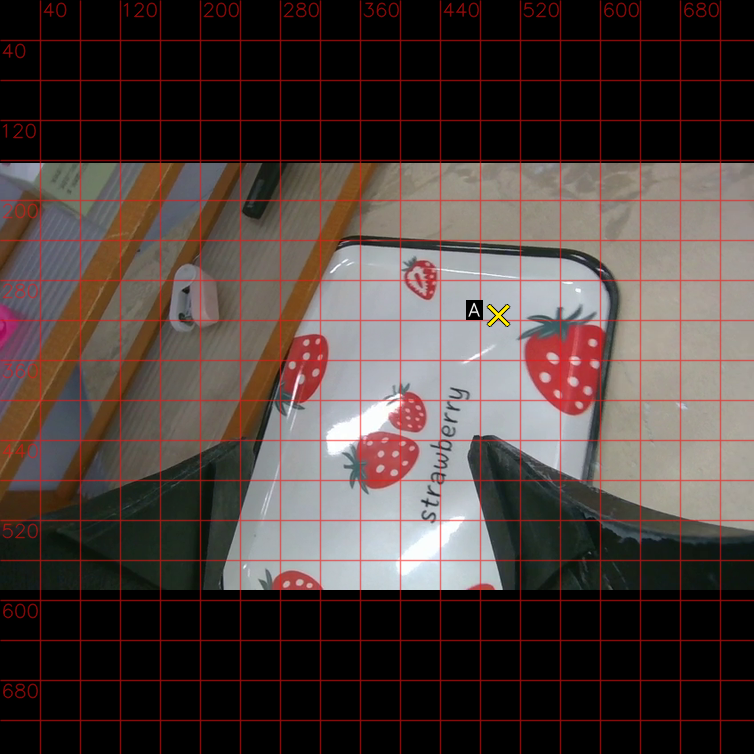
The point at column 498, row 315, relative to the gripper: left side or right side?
right
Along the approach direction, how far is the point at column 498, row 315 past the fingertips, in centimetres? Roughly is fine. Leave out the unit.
17
